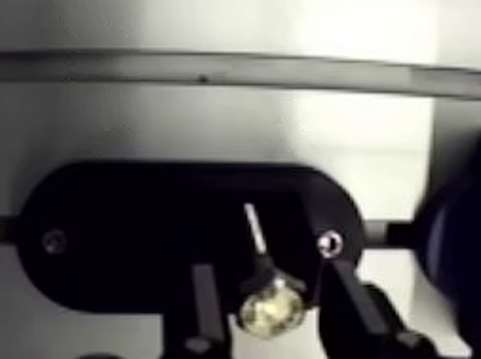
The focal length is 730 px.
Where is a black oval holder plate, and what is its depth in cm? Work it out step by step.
Location: (124, 219)
Edges: (14, 237), (364, 237)
Apparent span = 364 − 14 = 350 px
True span ≈ 10.6 cm
Distance = focal length × true span ÷ apparent span = 730 × 10.6 ÷ 350 = 22.1 cm
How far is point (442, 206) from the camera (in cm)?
21.7
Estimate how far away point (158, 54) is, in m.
0.21
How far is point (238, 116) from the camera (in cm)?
21.5
